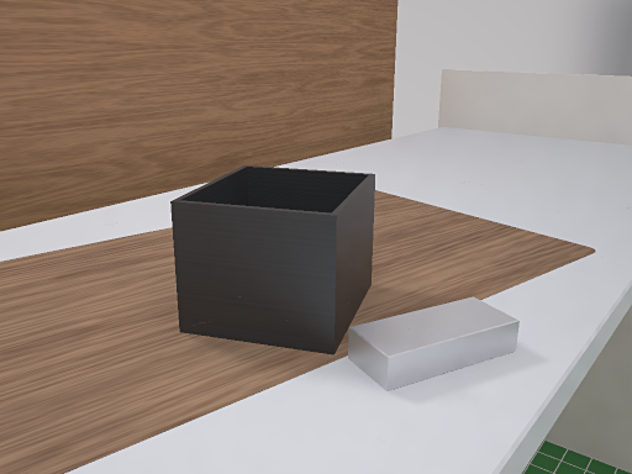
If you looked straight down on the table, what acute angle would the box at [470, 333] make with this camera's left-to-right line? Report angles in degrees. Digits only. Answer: 28
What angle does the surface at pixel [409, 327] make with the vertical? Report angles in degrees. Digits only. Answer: 90
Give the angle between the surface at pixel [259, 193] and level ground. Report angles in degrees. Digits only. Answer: 90
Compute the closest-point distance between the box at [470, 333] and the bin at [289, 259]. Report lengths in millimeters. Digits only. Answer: 10
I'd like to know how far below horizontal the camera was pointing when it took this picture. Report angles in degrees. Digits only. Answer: 18
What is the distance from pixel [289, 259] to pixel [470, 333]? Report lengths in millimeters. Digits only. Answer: 123
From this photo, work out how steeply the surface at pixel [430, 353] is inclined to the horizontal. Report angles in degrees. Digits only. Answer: 89
